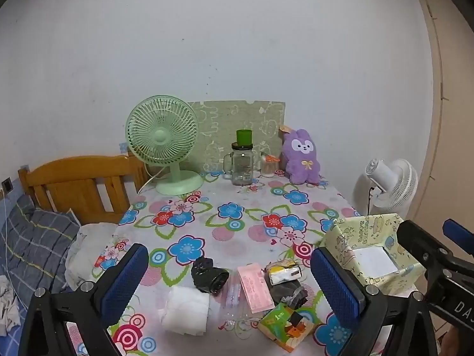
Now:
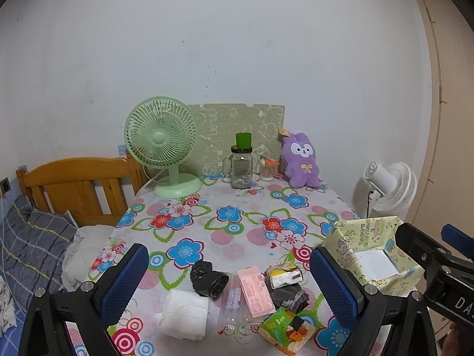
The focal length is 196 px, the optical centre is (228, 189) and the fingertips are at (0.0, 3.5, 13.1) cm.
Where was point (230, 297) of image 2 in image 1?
[230, 293]
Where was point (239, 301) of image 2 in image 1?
[239, 297]
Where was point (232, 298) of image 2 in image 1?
[232, 294]
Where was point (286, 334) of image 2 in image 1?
[284, 330]
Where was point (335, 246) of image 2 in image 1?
[334, 243]
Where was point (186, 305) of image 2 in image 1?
[187, 302]
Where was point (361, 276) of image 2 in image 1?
[359, 273]
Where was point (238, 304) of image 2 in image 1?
[238, 300]
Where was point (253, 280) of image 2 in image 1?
[253, 276]
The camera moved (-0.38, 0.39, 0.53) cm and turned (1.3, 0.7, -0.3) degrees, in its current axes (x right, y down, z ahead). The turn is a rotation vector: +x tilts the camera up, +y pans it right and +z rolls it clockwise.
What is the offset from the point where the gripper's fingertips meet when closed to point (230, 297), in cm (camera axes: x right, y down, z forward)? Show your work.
Same point in image 1: (230, 293)
Lens distortion: too large to triangulate
Depth by eye ≈ 28.6 cm
Right of the camera ≈ 0.4 cm
Down from the camera ≈ 17.7 cm
From the fingertips = (right, down, depth) - fingertips = (0.4, 17.7, 28.6) - (0.0, 3.5, 13.1) = (0.4, 14.2, 15.5) cm
Between the fingers? no
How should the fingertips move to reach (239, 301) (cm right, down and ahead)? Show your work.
Same point in image 1: (239, 297)
Lens distortion: too large to triangulate
Depth by eye ≈ 27.8 cm
Right of the camera ≈ 1.8 cm
Down from the camera ≈ 18.0 cm
From the fingertips = (right, down, depth) - fingertips = (1.8, 18.0, 27.8) - (0.0, 3.5, 13.1) = (1.8, 14.5, 14.7) cm
Between the fingers? no
